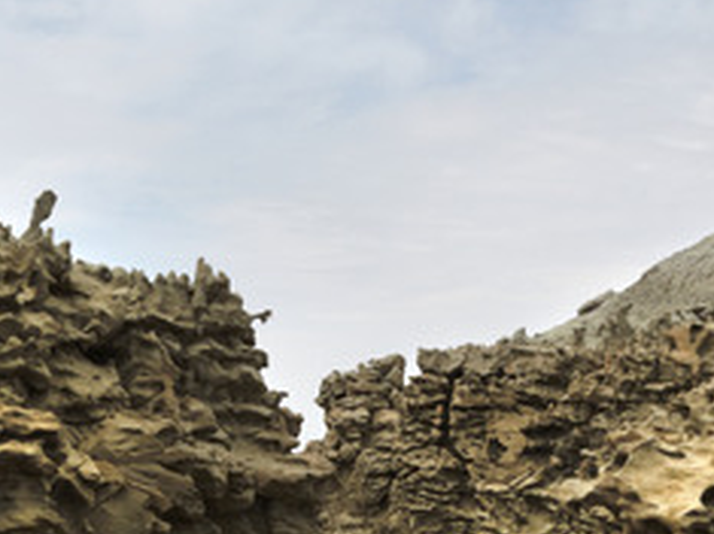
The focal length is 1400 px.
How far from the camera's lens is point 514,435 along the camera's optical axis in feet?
108

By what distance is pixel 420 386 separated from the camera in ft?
114

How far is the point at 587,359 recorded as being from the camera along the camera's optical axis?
3357 cm

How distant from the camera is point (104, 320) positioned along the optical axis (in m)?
26.9

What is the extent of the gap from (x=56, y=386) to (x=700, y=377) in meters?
12.8

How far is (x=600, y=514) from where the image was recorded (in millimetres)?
23322

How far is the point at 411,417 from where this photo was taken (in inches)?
1369

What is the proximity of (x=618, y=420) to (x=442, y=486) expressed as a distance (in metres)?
5.55

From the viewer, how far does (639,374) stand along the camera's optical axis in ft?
100

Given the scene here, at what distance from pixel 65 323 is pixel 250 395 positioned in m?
7.67

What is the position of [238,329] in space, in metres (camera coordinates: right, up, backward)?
(-2.76, -1.49, -32.77)

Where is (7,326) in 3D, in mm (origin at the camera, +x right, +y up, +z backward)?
(-5492, -959, -22145)

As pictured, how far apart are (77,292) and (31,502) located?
23.4 feet

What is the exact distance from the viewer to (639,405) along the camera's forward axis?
2992 centimetres

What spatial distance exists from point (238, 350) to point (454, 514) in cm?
647

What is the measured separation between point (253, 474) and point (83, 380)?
5.41 meters

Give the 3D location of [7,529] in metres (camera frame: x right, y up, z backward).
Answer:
(-5.04, -3.80, -20.03)

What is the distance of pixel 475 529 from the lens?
1278 inches
